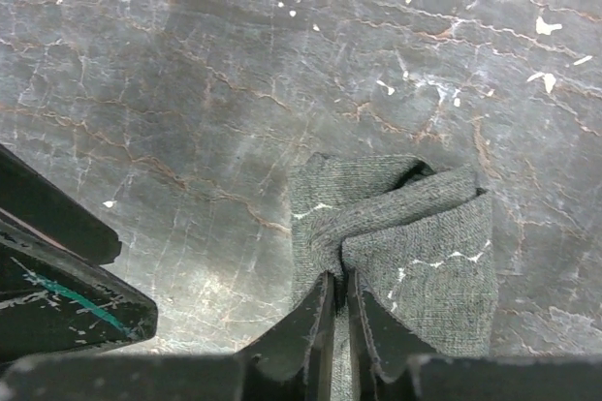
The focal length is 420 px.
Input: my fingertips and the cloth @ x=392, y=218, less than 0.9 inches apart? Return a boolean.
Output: False
